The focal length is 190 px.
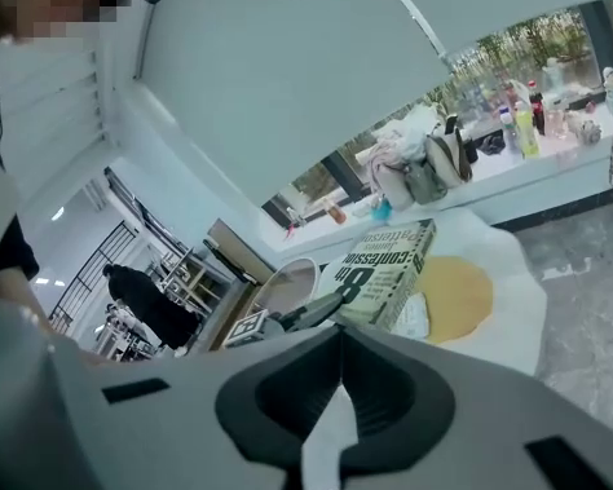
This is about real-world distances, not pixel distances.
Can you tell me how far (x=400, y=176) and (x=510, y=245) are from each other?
55.4cm

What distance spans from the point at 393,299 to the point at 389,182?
71.4 centimetres

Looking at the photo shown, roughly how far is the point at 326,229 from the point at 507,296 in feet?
3.75

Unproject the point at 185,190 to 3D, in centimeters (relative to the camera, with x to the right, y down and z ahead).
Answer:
(-126.7, -53.7, 188.6)

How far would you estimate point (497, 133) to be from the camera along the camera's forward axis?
565 millimetres

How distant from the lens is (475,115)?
78.2 cm

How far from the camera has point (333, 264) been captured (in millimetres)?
922

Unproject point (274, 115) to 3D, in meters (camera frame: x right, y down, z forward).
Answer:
(-0.215, -0.767, 1.046)

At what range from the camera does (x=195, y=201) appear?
193.0cm

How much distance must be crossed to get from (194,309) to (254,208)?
185.5 cm

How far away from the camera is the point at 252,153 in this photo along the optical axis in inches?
53.30

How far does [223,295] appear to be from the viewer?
275.0cm

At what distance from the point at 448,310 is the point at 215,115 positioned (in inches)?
70.66

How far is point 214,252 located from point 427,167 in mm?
2698

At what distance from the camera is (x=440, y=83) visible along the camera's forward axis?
1.753ft

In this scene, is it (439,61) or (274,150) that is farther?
(274,150)

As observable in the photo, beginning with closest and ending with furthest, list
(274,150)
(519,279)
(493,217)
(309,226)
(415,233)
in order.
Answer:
(415,233), (519,279), (493,217), (274,150), (309,226)

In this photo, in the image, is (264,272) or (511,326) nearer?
(511,326)

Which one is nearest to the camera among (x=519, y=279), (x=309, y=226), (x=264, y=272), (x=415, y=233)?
(x=415, y=233)

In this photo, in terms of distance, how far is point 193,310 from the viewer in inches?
103.62

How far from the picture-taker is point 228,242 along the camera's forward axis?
228.8 centimetres

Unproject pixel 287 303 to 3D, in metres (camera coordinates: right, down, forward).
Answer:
(-0.136, 0.403, 1.351)

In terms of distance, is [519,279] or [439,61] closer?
[519,279]
